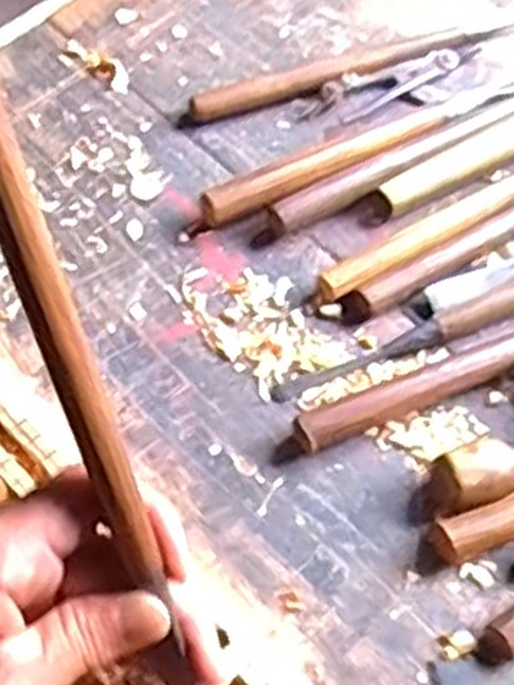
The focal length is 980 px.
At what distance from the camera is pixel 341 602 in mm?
424

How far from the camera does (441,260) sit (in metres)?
0.512

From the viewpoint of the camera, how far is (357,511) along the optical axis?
1.472ft

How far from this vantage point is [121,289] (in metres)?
0.496

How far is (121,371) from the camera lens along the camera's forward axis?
47.4 centimetres

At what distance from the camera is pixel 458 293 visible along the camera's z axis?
1.661 feet

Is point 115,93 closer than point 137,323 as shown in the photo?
No

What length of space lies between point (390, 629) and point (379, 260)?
0.186m

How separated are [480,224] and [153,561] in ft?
0.952

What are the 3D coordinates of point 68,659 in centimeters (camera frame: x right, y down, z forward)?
(-6.1, 10.2, 30.5)

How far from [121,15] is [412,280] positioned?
0.244 metres

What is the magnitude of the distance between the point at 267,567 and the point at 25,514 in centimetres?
15.6

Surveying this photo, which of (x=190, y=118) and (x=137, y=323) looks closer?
(x=137, y=323)

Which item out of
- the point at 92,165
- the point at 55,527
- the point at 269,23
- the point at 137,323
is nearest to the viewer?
the point at 55,527

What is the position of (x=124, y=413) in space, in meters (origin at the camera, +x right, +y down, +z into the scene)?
(-0.063, 0.034, 0.460)

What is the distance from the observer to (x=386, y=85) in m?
0.572

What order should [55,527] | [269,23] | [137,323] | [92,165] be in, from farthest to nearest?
[269,23] > [92,165] > [137,323] > [55,527]

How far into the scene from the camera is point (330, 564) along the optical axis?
43.3 centimetres

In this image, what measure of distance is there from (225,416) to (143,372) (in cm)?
4.6

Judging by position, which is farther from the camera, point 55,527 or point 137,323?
point 137,323

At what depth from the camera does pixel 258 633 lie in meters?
0.401

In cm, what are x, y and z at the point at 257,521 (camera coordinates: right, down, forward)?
(0.0, 8.1, 44.0)

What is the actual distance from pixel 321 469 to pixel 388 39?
0.916 feet
